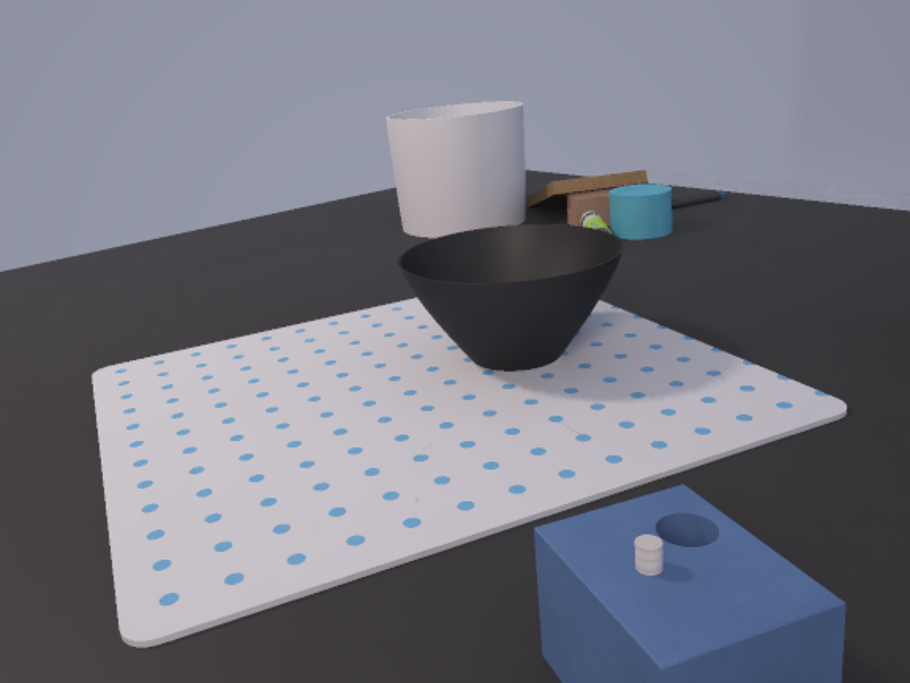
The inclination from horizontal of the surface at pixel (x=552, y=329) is 57°.
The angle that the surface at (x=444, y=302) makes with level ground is 63°.
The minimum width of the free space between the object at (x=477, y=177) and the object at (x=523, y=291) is 25.9 cm.
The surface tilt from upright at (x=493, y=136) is 2°.
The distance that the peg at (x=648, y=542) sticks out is 0.8 cm.
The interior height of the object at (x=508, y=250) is 5.7 cm.
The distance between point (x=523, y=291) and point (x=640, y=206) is 34.4 cm.
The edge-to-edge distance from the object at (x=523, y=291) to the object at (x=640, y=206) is 22.3 cm.
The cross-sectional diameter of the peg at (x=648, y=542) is 0.7 cm.
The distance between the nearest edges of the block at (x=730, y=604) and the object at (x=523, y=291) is 17.5 cm.
